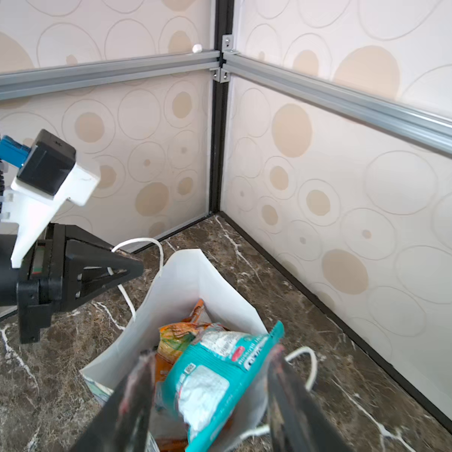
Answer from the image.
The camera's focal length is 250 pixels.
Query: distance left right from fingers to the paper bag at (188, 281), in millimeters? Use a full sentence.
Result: The arm's lateral step to align the jaws with the paper bag at (188, 281) is 33 millimeters to the left.
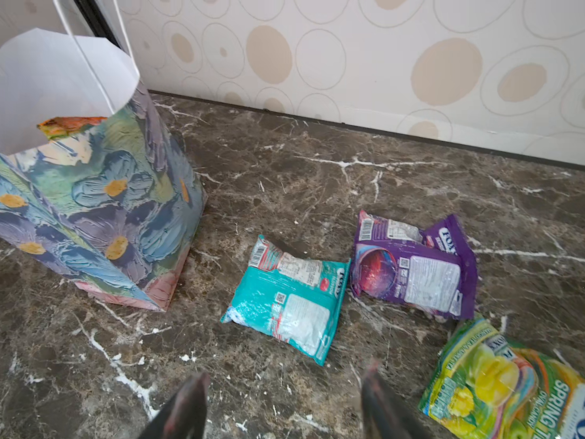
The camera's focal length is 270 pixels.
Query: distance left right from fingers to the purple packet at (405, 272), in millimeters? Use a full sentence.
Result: The arm's lateral step to align the jaws with the purple packet at (405, 272) is 158 millimeters to the right.
